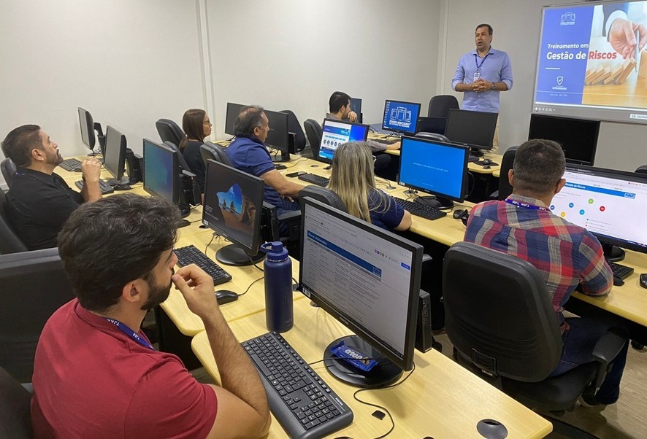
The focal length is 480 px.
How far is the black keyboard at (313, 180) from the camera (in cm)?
408.6
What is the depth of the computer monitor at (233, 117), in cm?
544.1
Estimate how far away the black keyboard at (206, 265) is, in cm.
223.6
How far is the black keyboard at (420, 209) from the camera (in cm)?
313.1
